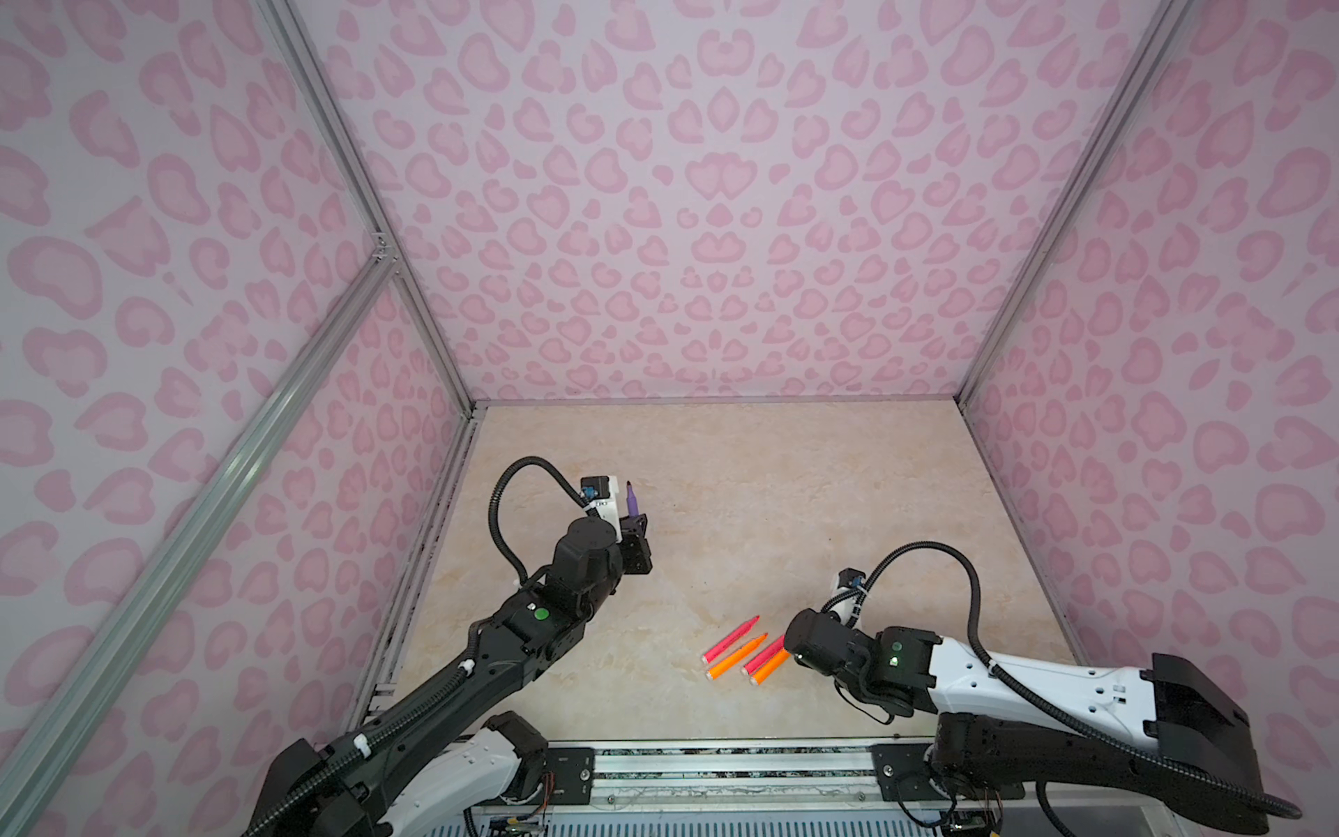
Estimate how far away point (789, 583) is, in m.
0.94
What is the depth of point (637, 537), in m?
0.69
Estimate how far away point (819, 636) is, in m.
0.60
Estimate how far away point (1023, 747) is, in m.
0.58
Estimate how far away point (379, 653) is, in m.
0.92
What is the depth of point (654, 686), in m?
0.83
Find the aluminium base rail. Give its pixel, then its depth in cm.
(664, 790), 73.9 cm
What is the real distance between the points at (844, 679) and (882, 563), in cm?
17.9
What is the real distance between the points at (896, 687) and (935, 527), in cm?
53.6
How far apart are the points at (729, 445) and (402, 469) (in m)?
0.67
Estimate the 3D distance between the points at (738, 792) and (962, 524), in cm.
64.1
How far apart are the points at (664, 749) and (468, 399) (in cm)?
87.8
